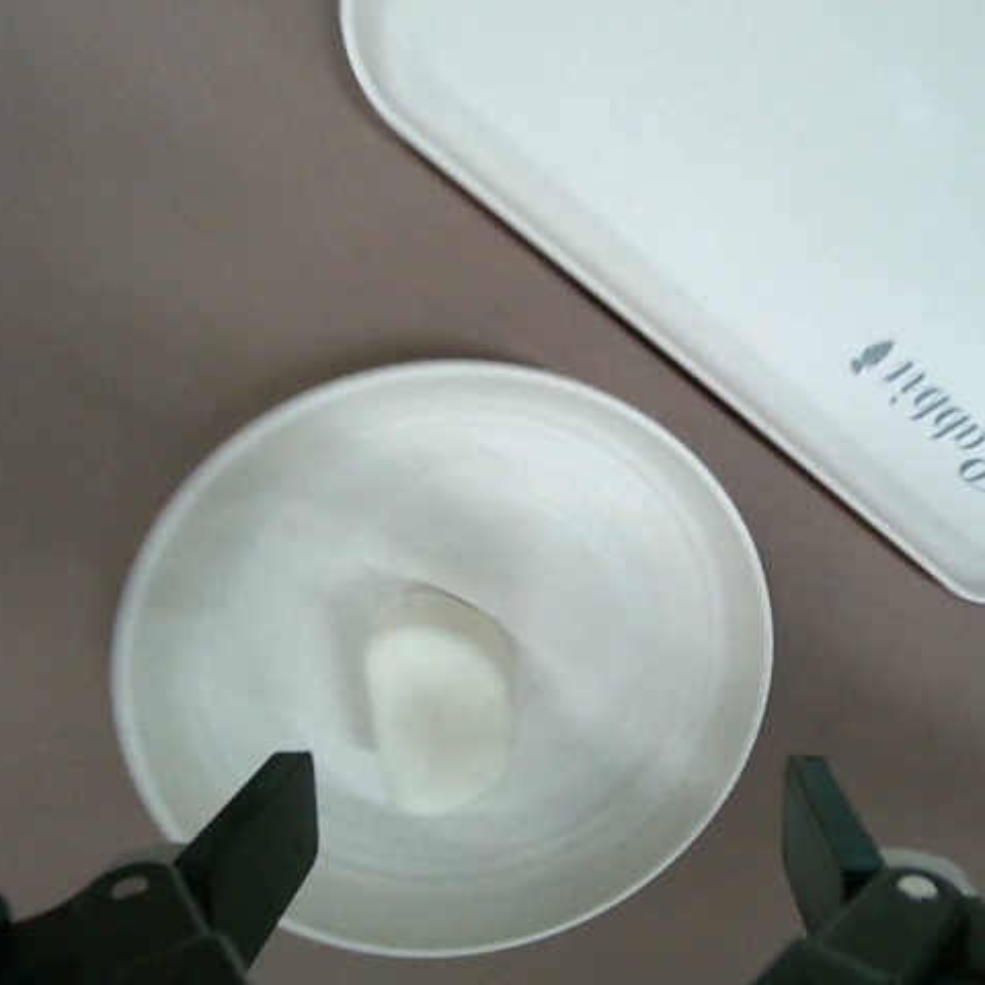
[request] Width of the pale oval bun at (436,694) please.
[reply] It's about 47 mm across.
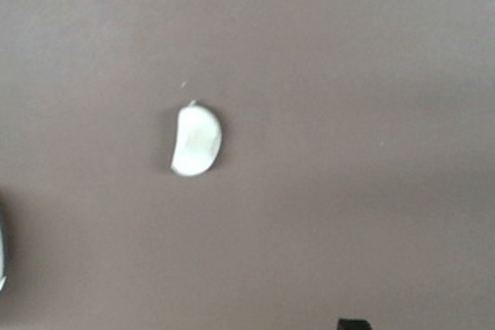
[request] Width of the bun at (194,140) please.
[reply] It's about 44 mm across.
